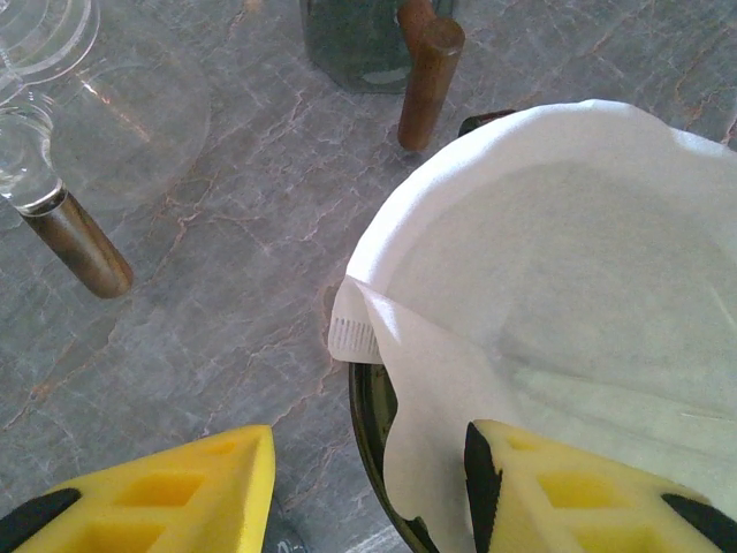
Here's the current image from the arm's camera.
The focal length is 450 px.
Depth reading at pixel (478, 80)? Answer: Pixel (478, 80) has a depth from the camera of 28.4 cm.
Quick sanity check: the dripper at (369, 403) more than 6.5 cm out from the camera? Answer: Yes.
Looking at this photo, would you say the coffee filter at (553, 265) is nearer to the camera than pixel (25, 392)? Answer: Yes.
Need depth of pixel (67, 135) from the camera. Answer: Pixel (67, 135) is at a depth of 27.7 cm.
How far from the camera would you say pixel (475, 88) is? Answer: The camera sees pixel (475, 88) at a depth of 28.3 cm.
